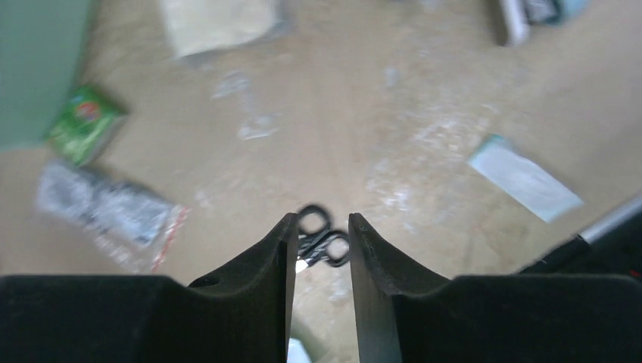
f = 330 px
Query: Tell which is farther away: the spot at pixel (142, 171) or the spot at pixel (306, 20).
Options: the spot at pixel (142, 171) | the spot at pixel (306, 20)
Result: the spot at pixel (142, 171)
Query: In three-dimensional space, how far apart are the green packet at (83, 121) and the black-handled scissors at (322, 238)?
Options: 8.4 in | 18.1 in
Result: 8.4 in
Query: Now find how far the spot at pixel (210, 115) is from the spot at pixel (556, 74).
Options: 6.3 in | 3.7 in | 10.7 in
Result: 10.7 in
